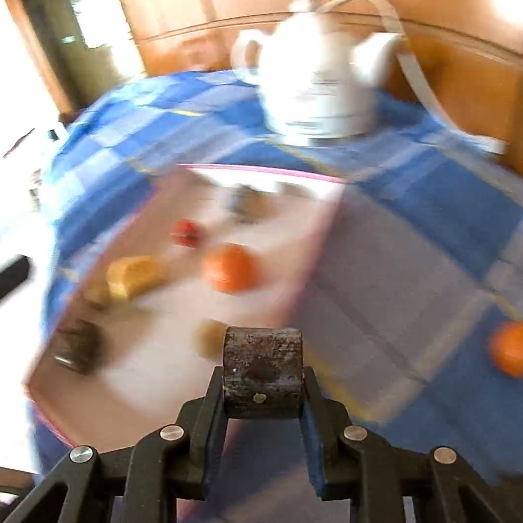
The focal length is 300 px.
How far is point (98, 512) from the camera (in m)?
0.053
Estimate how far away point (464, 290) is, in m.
0.218
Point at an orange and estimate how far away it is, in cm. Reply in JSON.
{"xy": [229, 265], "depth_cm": 22.6}
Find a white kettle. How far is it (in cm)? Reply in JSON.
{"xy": [316, 81], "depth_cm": 28.2}
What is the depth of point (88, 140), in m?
0.603
